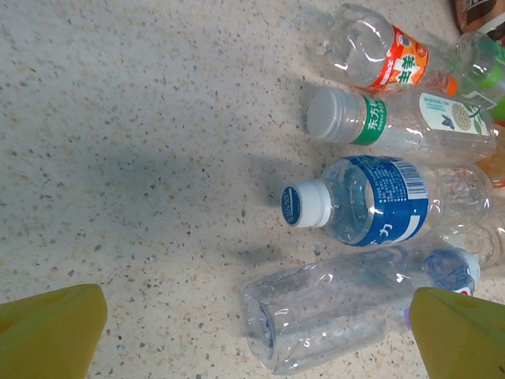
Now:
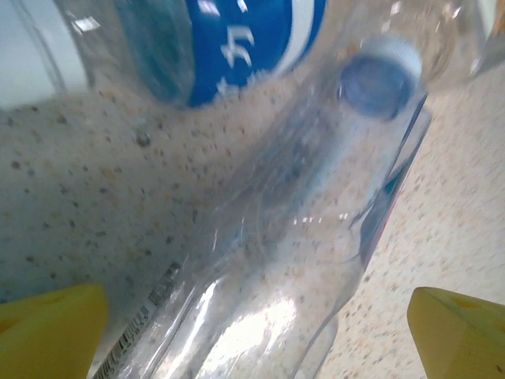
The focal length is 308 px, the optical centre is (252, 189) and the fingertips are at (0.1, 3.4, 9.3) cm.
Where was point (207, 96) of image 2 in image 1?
[364, 244]
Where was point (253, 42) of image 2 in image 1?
[391, 229]
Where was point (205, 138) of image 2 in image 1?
[344, 260]
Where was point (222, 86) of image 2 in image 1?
[372, 242]
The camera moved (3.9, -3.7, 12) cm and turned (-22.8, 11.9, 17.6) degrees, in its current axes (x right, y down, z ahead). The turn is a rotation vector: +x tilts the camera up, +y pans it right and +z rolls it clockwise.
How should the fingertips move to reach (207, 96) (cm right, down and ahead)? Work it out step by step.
Same point in image 1: (364, 244)
Lens distortion: small
Corrected for the turn = (364, 244) rotated by (22.8, -11.9, -17.6) degrees = (290, 95)
Shift in x = 290 − 207 = 83 px
Pixels from centre = 290 − 252 = 38 px
Depth = (focal length × move right − pixels from centre × move ahead) ÷ shift = (308 × 3.9 − 38 × 12) ÷ 83 = (1201.2 − 456) ÷ 83 = 745.2 ÷ 83 = 9.0 cm
Right of the camera = (x − centre x) × depth ÷ focal length = (207 − 252) × 9.0 ÷ 308 = -1.3 cm
Down from the camera = (y − centre y) × depth ÷ focal length = (96 − 189) × 9.0 ÷ 308 = -2.7 cm
Offset = (right, down, depth) − fingertips = (-1.3, -2.7, 9.0) − (0.1, 3.4, 9.3) = (-1.4, -6.1, -0.3) cm
Between the fingers? no
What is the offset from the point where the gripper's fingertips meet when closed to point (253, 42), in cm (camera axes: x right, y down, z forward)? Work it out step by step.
Same point in image 1: (391, 229)
Lens distortion: small
Corrected for the turn = (391, 229) rotated by (22.8, -11.9, -17.6) degrees = (312, 73)
Shift in x = 312 − 253 = 59 px
Pixels from centre = 312 − 252 = 60 px
Depth = (focal length × move right − pixels from centre × move ahead) ÷ shift = (308 × 3.9 − 60 × 12) ÷ 59 = (1201.2 − 720) ÷ 59 = 481.2 ÷ 59 = 8.2 cm
Right of the camera = (x − centre x) × depth ÷ focal length = (253 − 252) × 8.2 ÷ 308 = 0.0 cm
Down from the camera = (y − centre y) × depth ÷ focal length = (42 − 189) × 8.2 ÷ 308 = -3.9 cm
Offset = (right, down, depth) − fingertips = (0.0, -3.9, 8.2) − (0.1, 3.4, 9.3) = (-0.1, -7.3, -1.1) cm
Between the fingers? no
